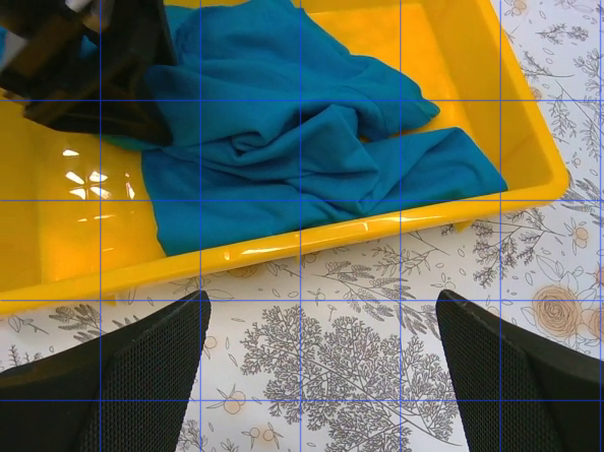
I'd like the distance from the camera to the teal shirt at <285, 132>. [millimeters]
249
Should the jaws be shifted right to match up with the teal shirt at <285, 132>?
Nope
